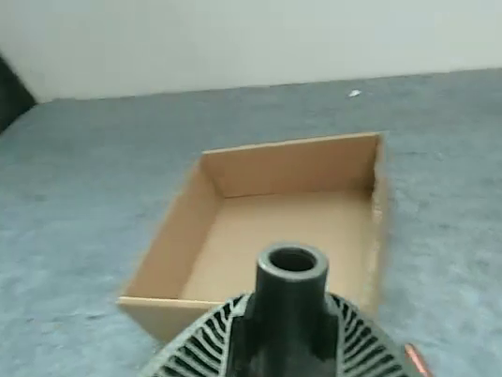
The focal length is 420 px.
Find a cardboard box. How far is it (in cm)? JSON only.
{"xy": [309, 191], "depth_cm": 36.0}
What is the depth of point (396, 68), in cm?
45.0
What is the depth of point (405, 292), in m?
0.272
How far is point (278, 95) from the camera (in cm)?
49.1
